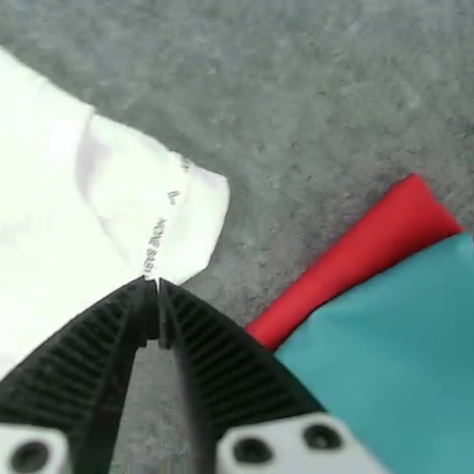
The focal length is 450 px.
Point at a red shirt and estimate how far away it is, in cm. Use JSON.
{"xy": [357, 261], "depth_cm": 19.5}
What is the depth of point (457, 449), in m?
0.210
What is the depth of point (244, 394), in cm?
8.8
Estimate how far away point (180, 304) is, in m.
0.121
